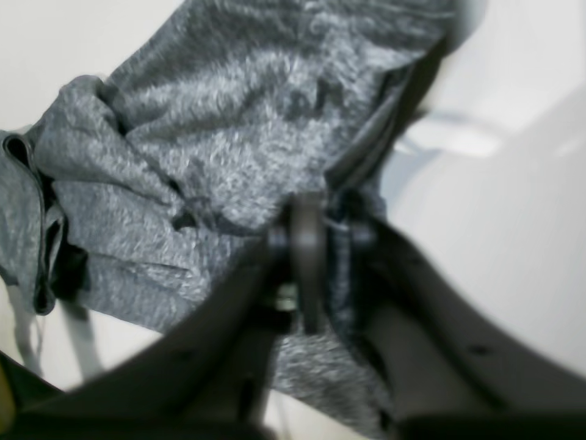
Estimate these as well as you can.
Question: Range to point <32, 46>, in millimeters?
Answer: It's 250 millimeters away.

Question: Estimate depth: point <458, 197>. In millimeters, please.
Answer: 111 millimeters from the camera.

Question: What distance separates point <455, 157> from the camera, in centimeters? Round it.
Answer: Approximately 11 centimeters.

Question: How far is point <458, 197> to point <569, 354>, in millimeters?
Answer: ~61 millimeters

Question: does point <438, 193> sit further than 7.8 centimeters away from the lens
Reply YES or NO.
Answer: YES

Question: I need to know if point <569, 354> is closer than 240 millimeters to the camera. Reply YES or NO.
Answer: YES

